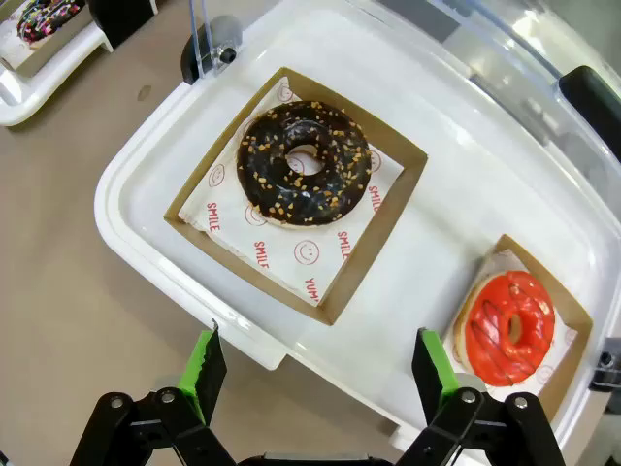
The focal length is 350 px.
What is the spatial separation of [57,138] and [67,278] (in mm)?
124

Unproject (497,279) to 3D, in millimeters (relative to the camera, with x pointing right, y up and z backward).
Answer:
(139, -28, -236)

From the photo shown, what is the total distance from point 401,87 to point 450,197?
0.11m

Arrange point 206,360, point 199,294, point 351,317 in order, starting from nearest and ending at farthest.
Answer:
point 206,360
point 199,294
point 351,317

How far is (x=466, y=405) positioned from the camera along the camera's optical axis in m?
0.09

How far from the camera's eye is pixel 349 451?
237 mm

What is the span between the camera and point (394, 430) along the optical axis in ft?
0.80

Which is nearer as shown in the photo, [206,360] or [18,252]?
[206,360]

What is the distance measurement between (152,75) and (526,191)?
35.6cm

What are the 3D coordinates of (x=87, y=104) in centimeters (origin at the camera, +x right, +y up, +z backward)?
(-19.7, 12.1, -24.9)

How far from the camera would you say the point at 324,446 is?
23.5cm

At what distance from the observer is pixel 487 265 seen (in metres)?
0.24

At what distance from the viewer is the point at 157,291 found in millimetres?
237

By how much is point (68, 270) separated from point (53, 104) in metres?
0.16

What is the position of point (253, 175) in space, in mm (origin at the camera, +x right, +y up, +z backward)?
(-37, 43, -224)

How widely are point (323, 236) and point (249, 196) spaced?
0.06 m

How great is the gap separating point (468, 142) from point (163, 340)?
0.983 ft

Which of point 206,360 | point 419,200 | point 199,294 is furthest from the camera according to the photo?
point 419,200

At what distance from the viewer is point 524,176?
0.946ft

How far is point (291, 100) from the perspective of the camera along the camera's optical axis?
251 millimetres

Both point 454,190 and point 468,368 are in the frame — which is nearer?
point 468,368

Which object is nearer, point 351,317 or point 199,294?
point 199,294

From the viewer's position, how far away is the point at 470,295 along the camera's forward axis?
9.51 inches
